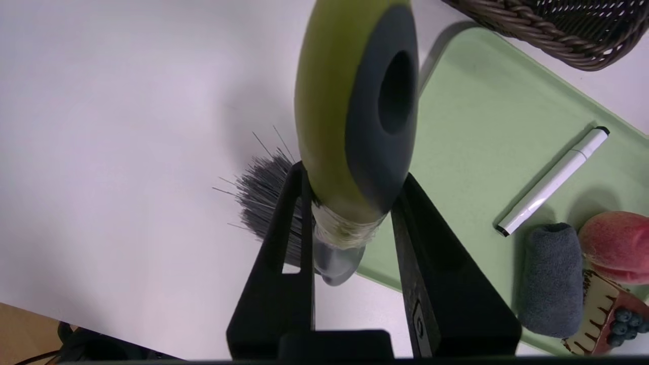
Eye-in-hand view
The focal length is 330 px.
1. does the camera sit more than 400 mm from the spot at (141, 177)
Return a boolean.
False
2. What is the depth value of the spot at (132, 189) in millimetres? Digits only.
303
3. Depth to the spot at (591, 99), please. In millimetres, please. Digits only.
339
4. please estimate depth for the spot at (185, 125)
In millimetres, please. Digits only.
299
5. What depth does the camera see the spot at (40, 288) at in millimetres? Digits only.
309
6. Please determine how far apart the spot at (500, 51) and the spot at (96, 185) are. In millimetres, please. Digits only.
408
